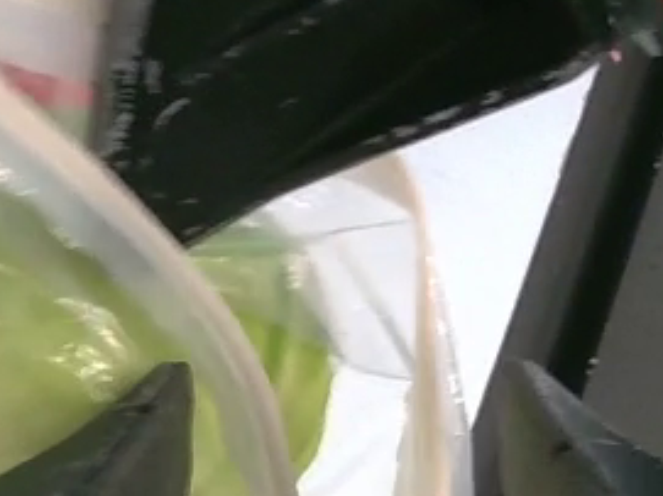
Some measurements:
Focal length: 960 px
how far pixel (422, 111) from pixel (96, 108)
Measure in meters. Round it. 0.04 meters or so.
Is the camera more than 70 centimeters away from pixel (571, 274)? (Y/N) N.
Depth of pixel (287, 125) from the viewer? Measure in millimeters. 123 millimeters, roughly.
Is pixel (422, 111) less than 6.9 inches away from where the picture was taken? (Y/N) Y.
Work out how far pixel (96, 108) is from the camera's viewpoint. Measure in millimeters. It's 123 millimeters away.
